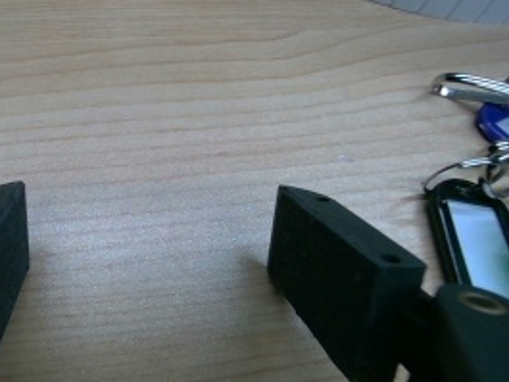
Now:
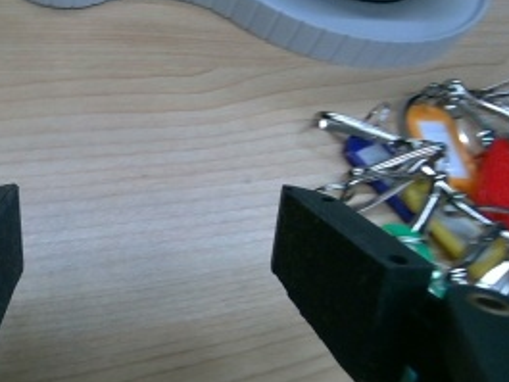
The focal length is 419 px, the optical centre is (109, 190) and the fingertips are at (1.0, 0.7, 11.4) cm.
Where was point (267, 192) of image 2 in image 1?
[375, 173]
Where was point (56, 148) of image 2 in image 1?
[117, 122]
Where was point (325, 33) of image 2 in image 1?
out of view
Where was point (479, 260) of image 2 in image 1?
out of view
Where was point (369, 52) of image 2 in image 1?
[504, 3]
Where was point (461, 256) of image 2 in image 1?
out of view
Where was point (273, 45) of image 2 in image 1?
[373, 2]
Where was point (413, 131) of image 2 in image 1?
out of view
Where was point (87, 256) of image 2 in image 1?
[154, 246]
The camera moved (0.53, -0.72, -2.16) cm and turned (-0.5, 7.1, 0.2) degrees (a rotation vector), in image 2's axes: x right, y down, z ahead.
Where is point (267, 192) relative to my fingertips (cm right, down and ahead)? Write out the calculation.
Same point in image 1: (375, 173)
Lens distortion: small
With the camera's turn undone = (375, 173) rotated by (0.5, -7.1, -0.2) degrees = (307, 170)
Shift in x = 307 - 267 = 40 px
Pixels from centre = 307 - 109 = 198 px
Depth = (focal length * move right - pixels from centre * move ahead) / shift = (419 * 0.53 - 198 * (-2.16)) / 40 = (222.07 - (-427.68)) / 40 = 649.75 / 40 = 16.2 cm
Right of the camera = (x - centre x) * depth / focal length = (267 - 109) * 16.2 / 419 = 6.1 cm
Down from the camera = (y - centre y) * depth / focal length = (192 - 190) * 16.2 / 419 = 0.1 cm
Offset = (right, down, depth) - fingertips = (6.1, 0.1, 16.2) - (1.0, 0.7, 11.4) = (5.1, -0.6, 4.8) cm
Between the fingers? no
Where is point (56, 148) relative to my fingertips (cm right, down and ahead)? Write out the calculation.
Same point in image 1: (117, 122)
Lens distortion: small
With the camera's turn undone = (117, 122) rotated by (0.5, -7.1, -0.2) degrees = (65, 118)
Shift in y = 118 - 148 = -30 px
Pixels from centre = 118 - 190 = -72 px
Depth = (focal length * move down - pixels from centre * move ahead) / shift = (419 * (-0.72) - (-72) * (-2.16)) / (-30) = (-301.68 - 155.52) / (-30) = -457.2 / (-30) = 15.2 cm
Right of the camera = (x - centre x) * depth / focal length = (56 - 109) * 15.2 / 419 = -1.9 cm
Down from the camera = (y - centre y) * depth / focal length = (148 - 190) * 15.2 / 419 = -1.5 cm
Offset = (right, down, depth) - fingertips = (-1.9, -1.5, 15.2) - (1.0, 0.7, 11.4) = (-2.9, -2.2, 3.8) cm
Between the fingers? no
